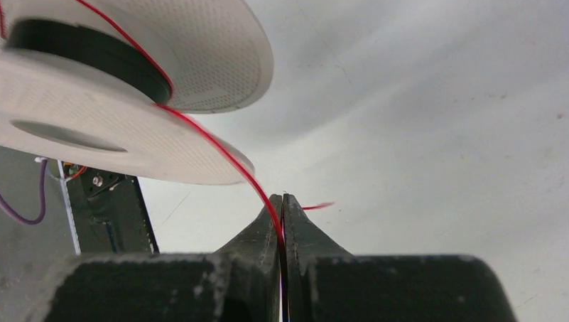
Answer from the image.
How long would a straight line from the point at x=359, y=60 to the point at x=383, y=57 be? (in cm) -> 2.7
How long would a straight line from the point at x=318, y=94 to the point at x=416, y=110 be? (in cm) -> 10.8
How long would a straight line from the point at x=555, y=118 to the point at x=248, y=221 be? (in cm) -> 32.2
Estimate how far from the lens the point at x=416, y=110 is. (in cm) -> 31.8
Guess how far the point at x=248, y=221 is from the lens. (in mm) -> 360
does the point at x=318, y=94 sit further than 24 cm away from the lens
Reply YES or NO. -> YES
